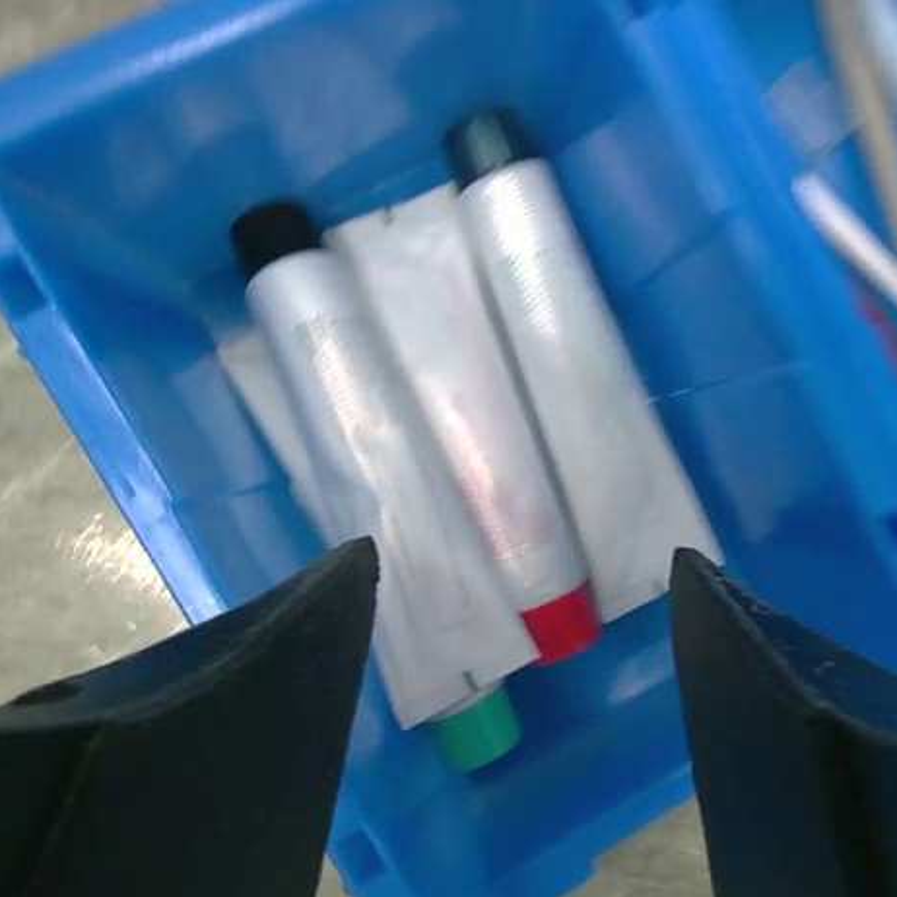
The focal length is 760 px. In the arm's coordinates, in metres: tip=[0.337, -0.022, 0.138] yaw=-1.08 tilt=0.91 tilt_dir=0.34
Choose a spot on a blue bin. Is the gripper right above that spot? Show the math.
Blue bin: at (96, 173)
Going straight down, the gripper lands at: (480, 531)
Error right in the image ≈ -0.093 m
Error up in the image ≈ 0.085 m
Image right, in the arm's axes = (cos(yaw), sin(yaw)) = (cos(-1.08), sin(-1.08)) = (0.471, -0.882)
Image up, in the arm's axes = (-sin(yaw), cos(yaw)) = (0.882, 0.471)
Move = error right × image right + error up × image up = -0.093 × (0.471, -0.882) + 0.085 × (0.882, 0.471) = (0.031, 0.122) m
Goal = tip + move = (0.337, -0.022) + (0.031, 0.122) = (0.368, 0.100) m
Length of the move = √(0.031² + 0.122²) = 0.126 m
Lined up (within 0.02 m)? 0.126 ≥ 0.02, so no
